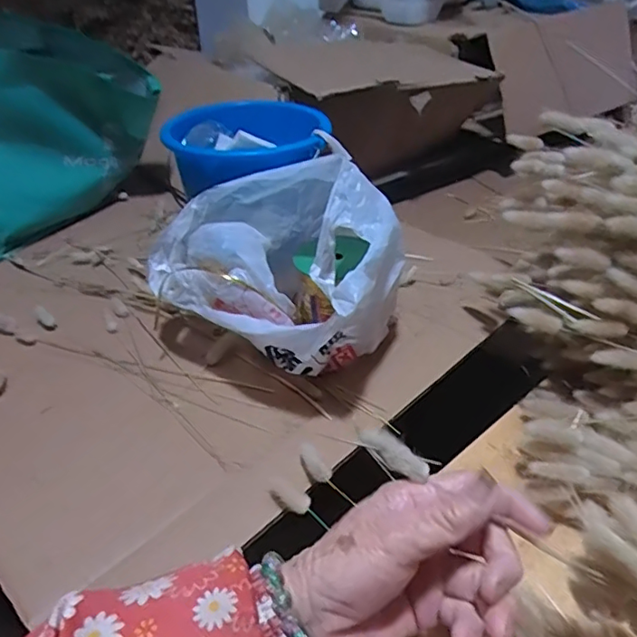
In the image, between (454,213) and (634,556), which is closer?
(634,556)

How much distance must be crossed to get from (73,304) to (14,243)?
0.197m

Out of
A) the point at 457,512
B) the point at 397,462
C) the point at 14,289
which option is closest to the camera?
the point at 457,512

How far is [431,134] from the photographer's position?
1.176 m

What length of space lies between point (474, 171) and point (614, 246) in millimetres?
867

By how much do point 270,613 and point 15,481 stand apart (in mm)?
350

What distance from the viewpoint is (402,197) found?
4.249ft

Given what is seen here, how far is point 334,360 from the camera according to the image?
62.6 centimetres

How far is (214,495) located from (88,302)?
0.370 m

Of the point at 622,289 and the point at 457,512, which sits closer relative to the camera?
the point at 457,512

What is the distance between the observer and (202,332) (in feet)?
2.301

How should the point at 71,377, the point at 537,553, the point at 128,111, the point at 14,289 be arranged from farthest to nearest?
1. the point at 128,111
2. the point at 14,289
3. the point at 71,377
4. the point at 537,553

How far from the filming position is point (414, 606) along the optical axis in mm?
302

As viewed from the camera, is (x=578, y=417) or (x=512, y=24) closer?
(x=578, y=417)

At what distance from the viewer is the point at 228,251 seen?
0.577 metres

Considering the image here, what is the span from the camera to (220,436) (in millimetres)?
566

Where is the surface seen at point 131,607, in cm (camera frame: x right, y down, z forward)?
(-9.0, 13.9, 27.7)

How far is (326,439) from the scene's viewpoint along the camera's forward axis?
55.4 centimetres

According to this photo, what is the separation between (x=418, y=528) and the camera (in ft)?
0.911

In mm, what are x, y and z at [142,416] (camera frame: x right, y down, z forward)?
(-176, 98, 578)

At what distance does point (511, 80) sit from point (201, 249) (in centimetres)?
112.3

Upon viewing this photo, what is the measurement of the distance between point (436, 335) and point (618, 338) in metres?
0.214

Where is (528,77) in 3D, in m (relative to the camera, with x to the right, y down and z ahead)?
(0.508, -0.583, 1.397)
